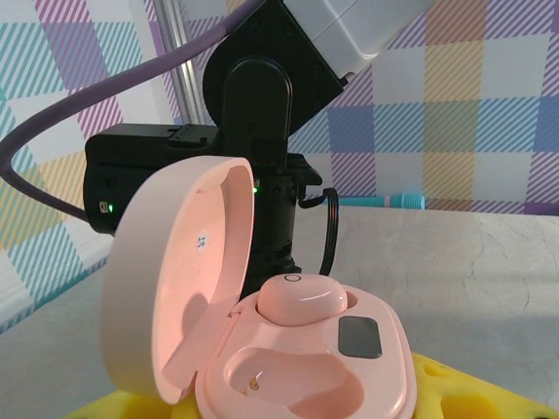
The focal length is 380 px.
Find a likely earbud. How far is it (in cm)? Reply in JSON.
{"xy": [290, 299], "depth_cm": 8.4}
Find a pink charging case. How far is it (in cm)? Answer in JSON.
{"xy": [284, 399], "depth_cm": 6.5}
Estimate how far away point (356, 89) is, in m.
0.685
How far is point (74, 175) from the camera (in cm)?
58.6
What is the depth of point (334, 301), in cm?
8.6
